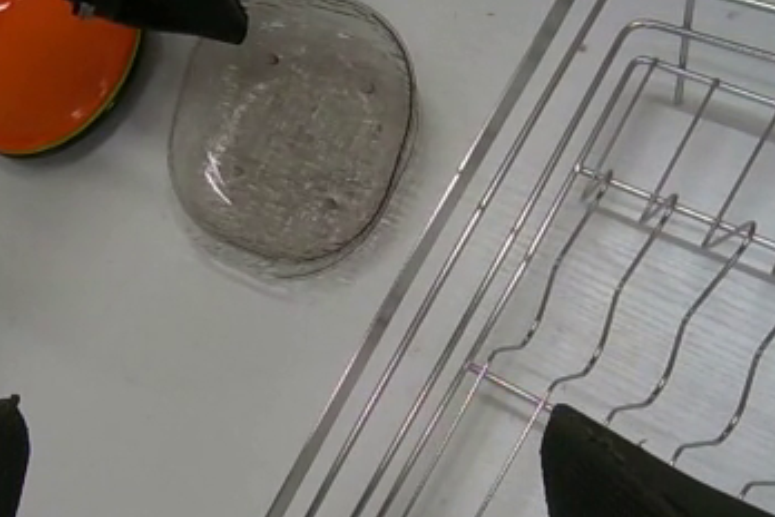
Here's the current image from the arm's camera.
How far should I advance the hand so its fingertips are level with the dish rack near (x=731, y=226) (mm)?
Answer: 212 millimetres
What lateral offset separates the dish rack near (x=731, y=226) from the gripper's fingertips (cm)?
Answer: Right by 20 centimetres
